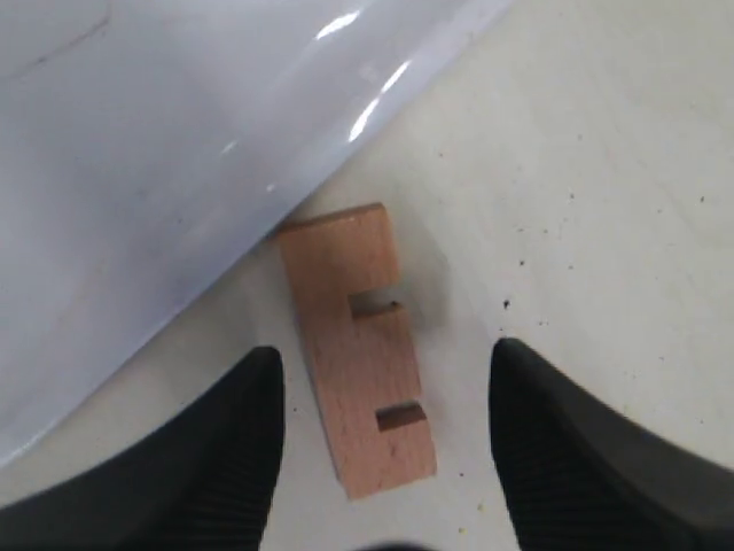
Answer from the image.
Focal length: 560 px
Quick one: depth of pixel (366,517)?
Estimated at 6.2 inches.
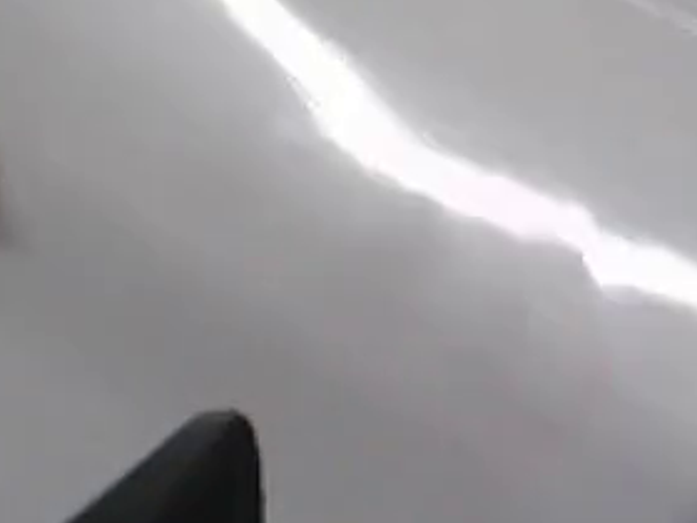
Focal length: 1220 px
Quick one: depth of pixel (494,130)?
Estimated at 9.2 inches.
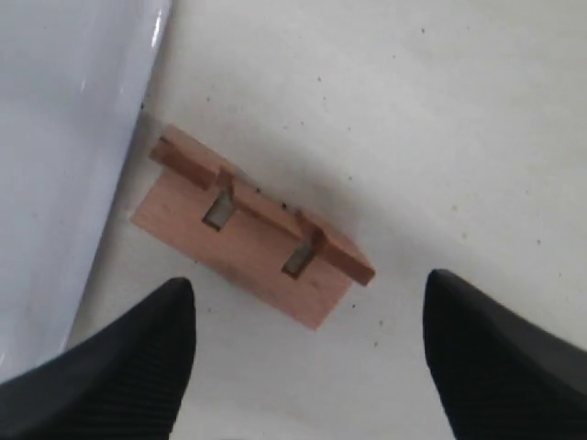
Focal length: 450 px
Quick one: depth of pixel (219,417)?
Estimated at 6.8 inches.
